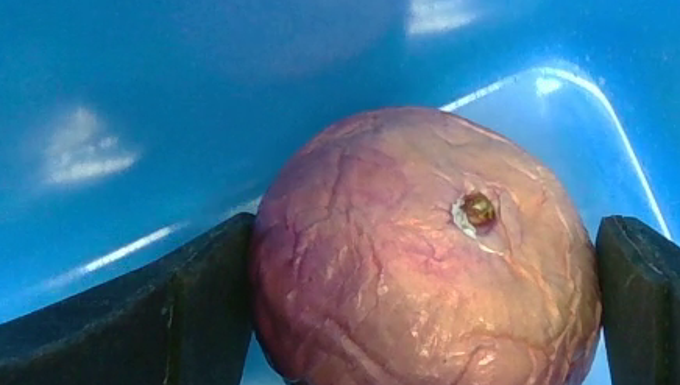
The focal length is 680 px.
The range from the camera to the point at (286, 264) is 13 cm.
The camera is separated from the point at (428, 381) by 11 cm.
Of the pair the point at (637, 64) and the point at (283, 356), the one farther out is the point at (637, 64).
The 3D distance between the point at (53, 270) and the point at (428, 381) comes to 10 cm.
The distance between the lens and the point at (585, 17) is 15 cm.
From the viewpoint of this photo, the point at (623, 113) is 17 cm away.
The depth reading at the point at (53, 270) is 17 cm.
